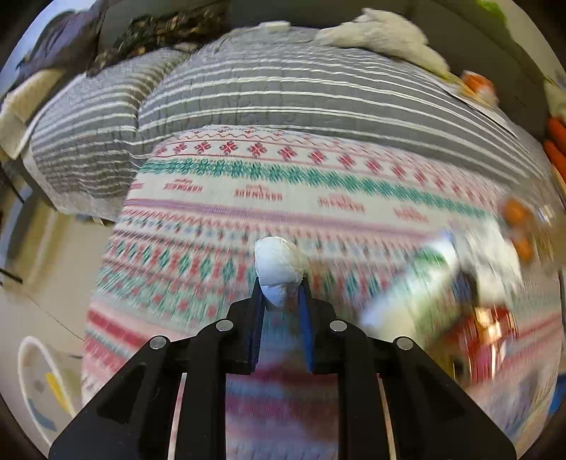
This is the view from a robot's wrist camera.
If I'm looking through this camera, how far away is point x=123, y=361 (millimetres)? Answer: 107
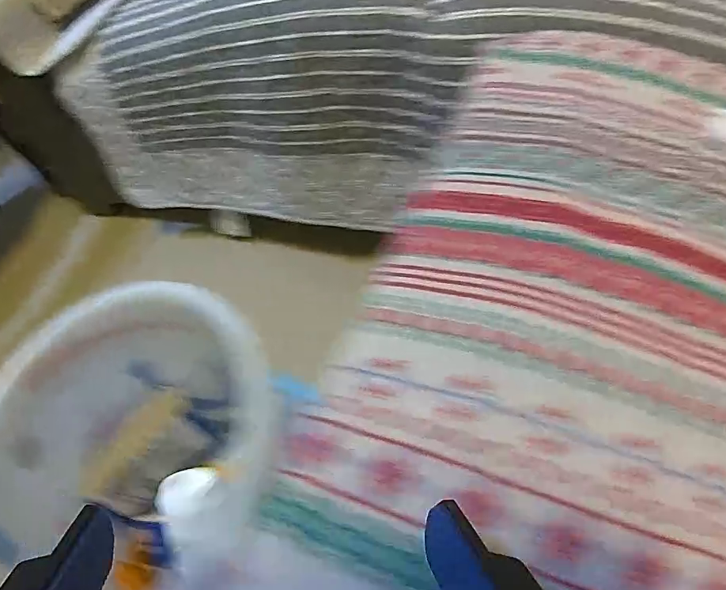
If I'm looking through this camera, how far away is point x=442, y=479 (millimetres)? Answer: 135
